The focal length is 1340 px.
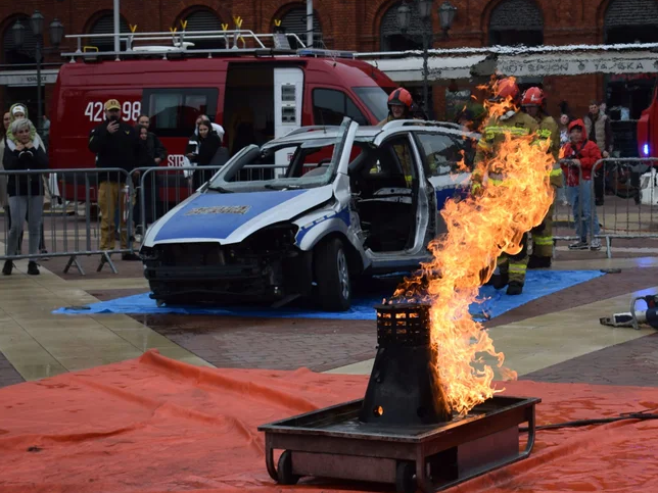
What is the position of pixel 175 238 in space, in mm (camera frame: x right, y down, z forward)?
(-1408, -74, 12455)

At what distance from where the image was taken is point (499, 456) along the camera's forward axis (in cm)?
657

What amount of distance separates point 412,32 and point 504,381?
30120 millimetres

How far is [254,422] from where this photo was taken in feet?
25.7

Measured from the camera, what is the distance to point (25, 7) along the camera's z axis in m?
44.7

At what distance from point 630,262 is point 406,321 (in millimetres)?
10767

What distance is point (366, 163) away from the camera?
13482 mm

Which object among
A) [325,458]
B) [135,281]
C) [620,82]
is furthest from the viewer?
[620,82]

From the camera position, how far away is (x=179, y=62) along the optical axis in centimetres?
2585

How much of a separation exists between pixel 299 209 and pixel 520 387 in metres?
4.11

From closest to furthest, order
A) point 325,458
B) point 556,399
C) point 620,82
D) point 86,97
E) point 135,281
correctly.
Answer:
point 325,458 < point 556,399 < point 135,281 < point 86,97 < point 620,82

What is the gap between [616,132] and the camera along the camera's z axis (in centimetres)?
3381

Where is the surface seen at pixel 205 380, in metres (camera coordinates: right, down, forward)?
(-0.84, 0.91, 9.21)

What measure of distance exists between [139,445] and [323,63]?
17.5 metres

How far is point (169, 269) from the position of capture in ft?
41.5

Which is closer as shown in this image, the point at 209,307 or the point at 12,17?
the point at 209,307

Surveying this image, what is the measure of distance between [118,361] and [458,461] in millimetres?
4692

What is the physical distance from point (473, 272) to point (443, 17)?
28.8 m

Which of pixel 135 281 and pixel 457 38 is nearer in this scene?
pixel 135 281

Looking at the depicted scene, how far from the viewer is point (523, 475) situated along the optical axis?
6423mm

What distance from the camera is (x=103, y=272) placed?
17.4 meters

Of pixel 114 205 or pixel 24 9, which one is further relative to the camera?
pixel 24 9

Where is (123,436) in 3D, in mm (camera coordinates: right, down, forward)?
(-1147, 1061, 7571)
